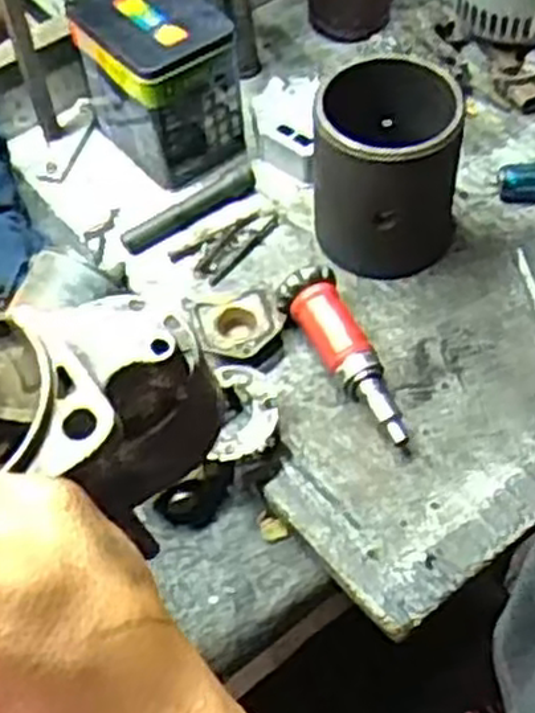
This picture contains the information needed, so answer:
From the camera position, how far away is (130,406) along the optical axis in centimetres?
38.7

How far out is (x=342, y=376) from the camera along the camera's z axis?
2.265 feet

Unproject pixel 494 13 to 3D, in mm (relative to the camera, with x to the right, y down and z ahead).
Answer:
(204, -306, 867)

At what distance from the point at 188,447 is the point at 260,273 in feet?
1.290

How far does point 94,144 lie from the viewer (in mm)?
910

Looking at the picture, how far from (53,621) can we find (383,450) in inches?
18.22

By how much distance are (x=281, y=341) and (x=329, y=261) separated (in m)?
0.093

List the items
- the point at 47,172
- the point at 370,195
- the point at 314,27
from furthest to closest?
the point at 314,27 > the point at 47,172 > the point at 370,195

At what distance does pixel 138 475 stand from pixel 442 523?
30.8cm

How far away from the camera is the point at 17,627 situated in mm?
240

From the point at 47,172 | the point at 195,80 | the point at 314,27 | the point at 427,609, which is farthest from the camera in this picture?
the point at 314,27

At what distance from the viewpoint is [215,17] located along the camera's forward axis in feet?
2.640

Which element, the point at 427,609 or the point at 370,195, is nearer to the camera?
the point at 427,609

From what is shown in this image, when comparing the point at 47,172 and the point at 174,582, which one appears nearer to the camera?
the point at 174,582

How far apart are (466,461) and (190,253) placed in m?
0.297

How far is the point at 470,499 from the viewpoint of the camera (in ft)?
2.148

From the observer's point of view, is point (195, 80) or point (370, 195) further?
point (195, 80)

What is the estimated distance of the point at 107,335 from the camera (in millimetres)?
388

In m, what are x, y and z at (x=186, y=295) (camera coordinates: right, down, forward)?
(-0.066, -0.049, 0.773)

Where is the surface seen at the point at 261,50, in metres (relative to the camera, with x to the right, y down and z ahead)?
(-0.005, -0.304, 0.969)

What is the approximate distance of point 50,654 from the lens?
242 mm

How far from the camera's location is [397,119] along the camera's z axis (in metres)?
0.778

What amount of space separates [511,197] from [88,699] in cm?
66.9
